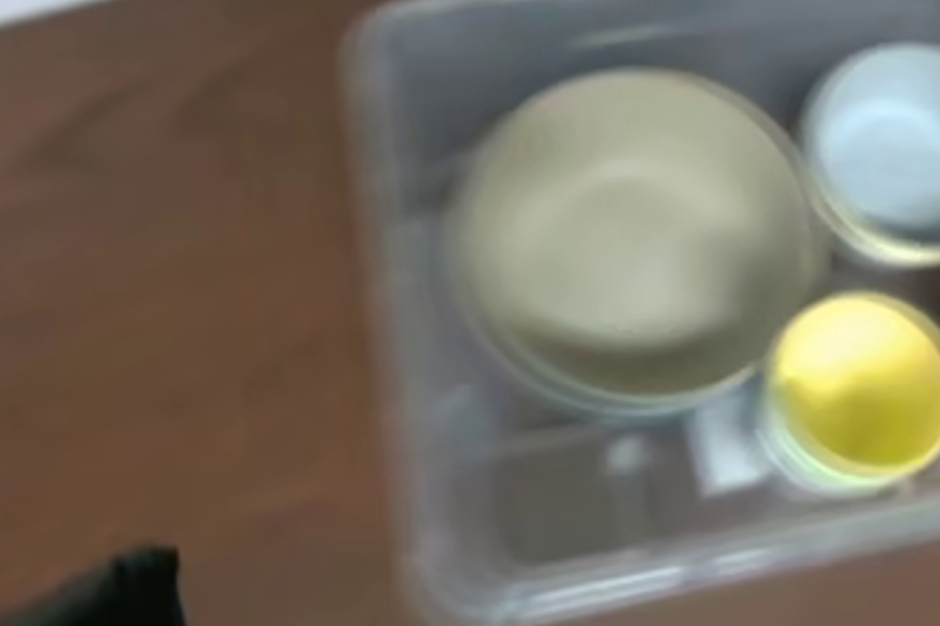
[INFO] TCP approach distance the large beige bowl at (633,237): 38.1 cm
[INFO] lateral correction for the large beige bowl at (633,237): right
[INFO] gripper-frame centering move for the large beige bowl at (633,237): right 1.1 cm and down 13.6 cm
